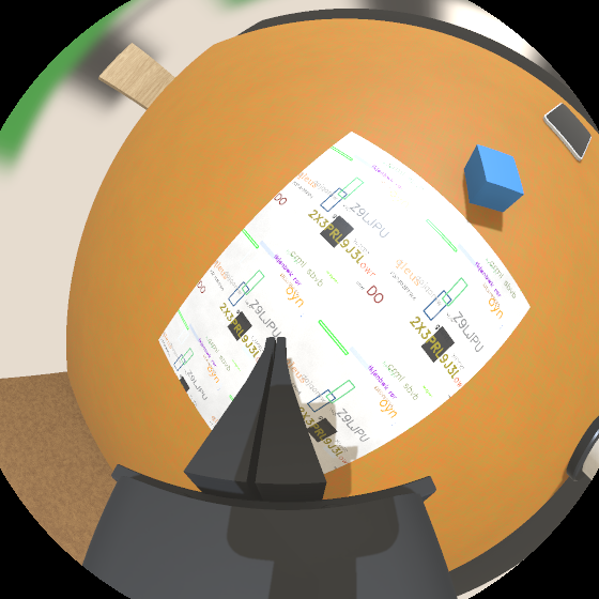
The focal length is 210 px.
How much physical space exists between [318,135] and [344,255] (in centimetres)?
12.2

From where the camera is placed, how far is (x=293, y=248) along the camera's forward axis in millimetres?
159

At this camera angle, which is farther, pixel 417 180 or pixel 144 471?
pixel 144 471

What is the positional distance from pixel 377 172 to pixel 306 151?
0.220 feet

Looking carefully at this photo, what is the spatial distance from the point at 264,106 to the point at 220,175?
109 millimetres

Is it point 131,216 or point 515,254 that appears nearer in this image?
point 515,254

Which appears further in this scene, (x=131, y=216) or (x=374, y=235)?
(x=131, y=216)

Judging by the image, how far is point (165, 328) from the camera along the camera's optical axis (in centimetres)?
20.6

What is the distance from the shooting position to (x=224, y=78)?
220mm

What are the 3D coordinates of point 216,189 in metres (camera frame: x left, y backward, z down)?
(0.086, -0.190, -0.114)

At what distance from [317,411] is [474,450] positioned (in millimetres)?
144

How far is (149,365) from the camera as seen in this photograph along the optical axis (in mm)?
218

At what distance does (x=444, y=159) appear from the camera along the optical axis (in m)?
0.120

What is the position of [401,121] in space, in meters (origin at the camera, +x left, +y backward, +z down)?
(-0.093, -0.131, -0.162)

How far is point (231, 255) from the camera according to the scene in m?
0.178

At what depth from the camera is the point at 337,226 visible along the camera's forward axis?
149 mm

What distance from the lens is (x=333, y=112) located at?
153 mm
